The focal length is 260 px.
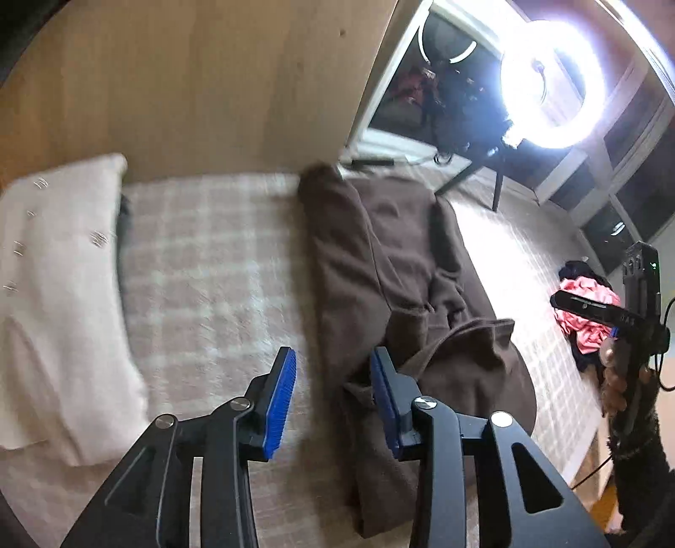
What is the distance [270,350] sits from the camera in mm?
196

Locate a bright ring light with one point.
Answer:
(553, 84)

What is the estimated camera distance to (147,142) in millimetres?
213

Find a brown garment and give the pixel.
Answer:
(380,261)

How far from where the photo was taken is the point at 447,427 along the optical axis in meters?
0.061

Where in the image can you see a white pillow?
(63, 295)

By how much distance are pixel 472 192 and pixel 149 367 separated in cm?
60.8

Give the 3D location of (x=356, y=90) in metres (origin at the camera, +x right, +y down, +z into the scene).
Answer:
(0.026, -0.237, 0.250)

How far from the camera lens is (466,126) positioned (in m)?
0.380

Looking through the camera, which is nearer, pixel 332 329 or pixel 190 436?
pixel 190 436

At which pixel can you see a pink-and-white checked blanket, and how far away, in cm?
(220, 270), 21.5 cm

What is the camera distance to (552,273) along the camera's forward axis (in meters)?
0.449

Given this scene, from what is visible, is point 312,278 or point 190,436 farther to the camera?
point 312,278

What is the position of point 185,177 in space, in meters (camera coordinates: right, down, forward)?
(-0.181, -0.129, 0.256)

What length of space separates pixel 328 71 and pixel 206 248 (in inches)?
9.45

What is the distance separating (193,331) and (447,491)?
198mm

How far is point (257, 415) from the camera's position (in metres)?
0.072

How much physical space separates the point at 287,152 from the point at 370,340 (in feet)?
0.836

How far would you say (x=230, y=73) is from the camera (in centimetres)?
19.2

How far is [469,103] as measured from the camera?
348 millimetres

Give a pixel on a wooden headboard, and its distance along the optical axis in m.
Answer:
[203,84], 0.191 m

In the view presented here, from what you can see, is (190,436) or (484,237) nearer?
(190,436)
